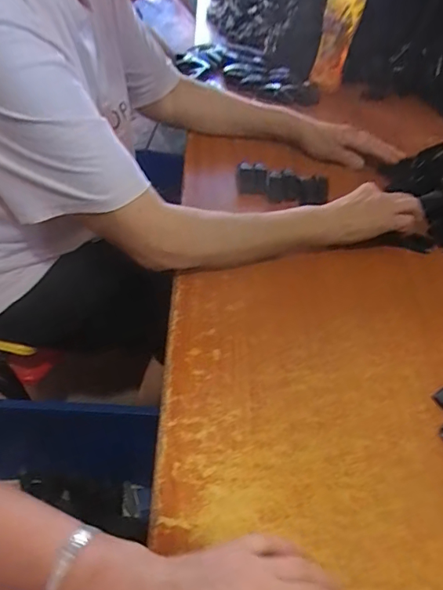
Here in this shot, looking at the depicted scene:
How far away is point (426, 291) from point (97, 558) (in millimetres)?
524

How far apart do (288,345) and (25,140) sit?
0.350 meters

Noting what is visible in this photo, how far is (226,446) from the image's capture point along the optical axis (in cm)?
42.9

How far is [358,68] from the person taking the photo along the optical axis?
3.618ft

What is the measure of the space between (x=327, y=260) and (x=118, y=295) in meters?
0.287

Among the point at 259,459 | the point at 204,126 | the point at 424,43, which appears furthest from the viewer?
the point at 424,43

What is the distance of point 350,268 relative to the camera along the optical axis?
63.4 centimetres

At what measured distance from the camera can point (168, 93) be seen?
80.5 centimetres

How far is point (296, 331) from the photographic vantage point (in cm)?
54.0

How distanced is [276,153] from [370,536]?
60.8 centimetres

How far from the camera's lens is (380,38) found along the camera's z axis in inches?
46.86

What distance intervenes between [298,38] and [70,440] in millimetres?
974

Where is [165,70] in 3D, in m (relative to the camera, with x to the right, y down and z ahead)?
(-0.090, -0.346, 0.775)

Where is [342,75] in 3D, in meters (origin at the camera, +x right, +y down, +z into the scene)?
(0.254, -0.457, 1.059)

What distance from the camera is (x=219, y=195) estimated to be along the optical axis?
73.3 cm

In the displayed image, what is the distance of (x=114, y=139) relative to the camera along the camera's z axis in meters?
0.514

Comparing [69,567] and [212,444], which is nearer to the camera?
[69,567]

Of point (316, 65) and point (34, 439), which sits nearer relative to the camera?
point (34, 439)

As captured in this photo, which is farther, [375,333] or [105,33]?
[105,33]

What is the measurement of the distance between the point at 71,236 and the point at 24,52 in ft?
0.817

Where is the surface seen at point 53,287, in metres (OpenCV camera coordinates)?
(-0.237, -0.009, 0.656)

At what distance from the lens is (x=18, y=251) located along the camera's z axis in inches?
24.91

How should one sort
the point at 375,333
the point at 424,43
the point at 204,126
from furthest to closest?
the point at 424,43
the point at 204,126
the point at 375,333
